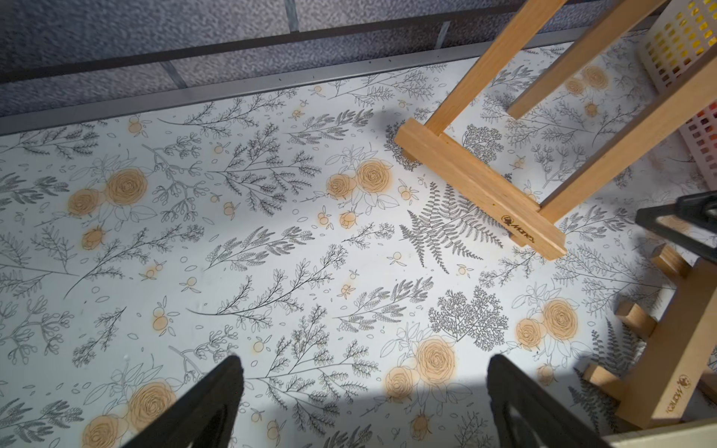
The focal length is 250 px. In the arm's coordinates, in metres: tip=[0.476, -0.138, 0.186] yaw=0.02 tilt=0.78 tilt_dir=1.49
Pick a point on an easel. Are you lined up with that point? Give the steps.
Easel: pixel (528, 218)
Where the gripper would land if lowered straight down: (347, 329)
Error right in the image ≈ 0.170 m
Error up in the image ≈ 0.095 m
Image right, in the arm's axes = (cos(yaw), sin(yaw)) = (cos(0.02), sin(0.02)) = (1.000, 0.020)
Image up, in the arm's axes = (-sin(yaw), cos(yaw)) = (-0.020, 1.000)
Move = error right × image right + error up × image up = 0.170 × (1.000, 0.020) + 0.095 × (-0.020, 1.000) = (0.168, 0.098) m
Target = tip + move = (0.476, -0.138) + (0.168, 0.098) = (0.644, -0.040) m
Length of the move = √(0.168² + 0.098²) = 0.194 m
Lined up (within 0.02 m)? 0.194 ≥ 0.02, so no
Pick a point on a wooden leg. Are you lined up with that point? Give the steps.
Wooden leg: pixel (636, 143)
Where the gripper would land if lowered straight down: (347, 329)
Error right in the image ≈ 0.207 m
Error up in the image ≈ 0.126 m
Image right, in the arm's axes = (cos(yaw), sin(yaw)) = (cos(0.02), sin(0.02)) = (1.000, 0.020)
Image up, in the arm's axes = (-sin(yaw), cos(yaw)) = (-0.020, 1.000)
Move = error right × image right + error up × image up = 0.207 × (1.000, 0.020) + 0.126 × (-0.020, 1.000) = (0.204, 0.130) m
Target = tip + move = (0.476, -0.138) + (0.204, 0.130) = (0.680, -0.008) m
Length of the move = √(0.204² + 0.130²) = 0.242 m
Lined up (within 0.02 m)? 0.242 ≥ 0.02, so no
